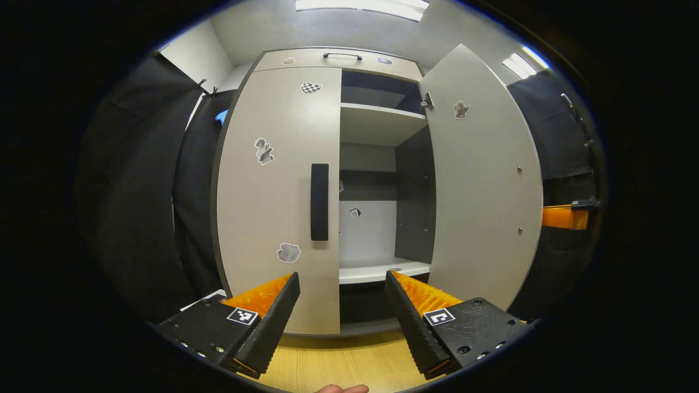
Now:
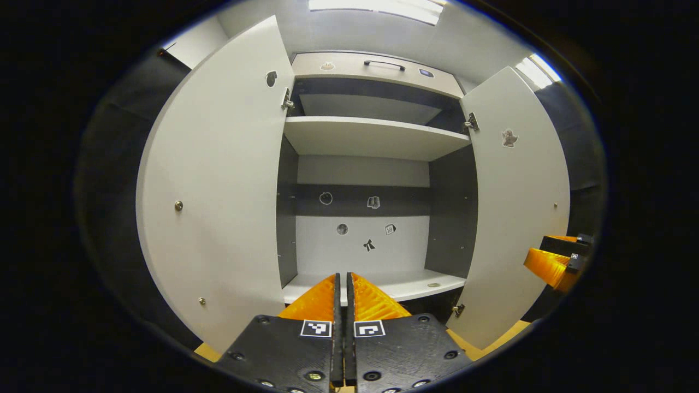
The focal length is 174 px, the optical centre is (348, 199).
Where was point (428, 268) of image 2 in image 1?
[398, 256]
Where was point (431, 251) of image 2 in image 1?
[400, 238]
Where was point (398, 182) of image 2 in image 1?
[363, 167]
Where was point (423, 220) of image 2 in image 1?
[390, 205]
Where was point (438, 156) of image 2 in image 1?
[401, 141]
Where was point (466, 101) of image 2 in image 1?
[423, 83]
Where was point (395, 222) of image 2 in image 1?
[360, 206]
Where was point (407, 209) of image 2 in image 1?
[372, 194]
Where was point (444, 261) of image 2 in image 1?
[411, 247]
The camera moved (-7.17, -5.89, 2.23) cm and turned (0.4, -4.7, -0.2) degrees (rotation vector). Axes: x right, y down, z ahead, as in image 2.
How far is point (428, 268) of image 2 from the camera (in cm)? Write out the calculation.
In image 1: (398, 256)
Lens distortion: too large to triangulate
Depth ≈ 57.0 cm
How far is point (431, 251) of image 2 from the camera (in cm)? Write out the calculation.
In image 1: (400, 238)
Lens distortion: too large to triangulate
Depth ≈ 56.7 cm
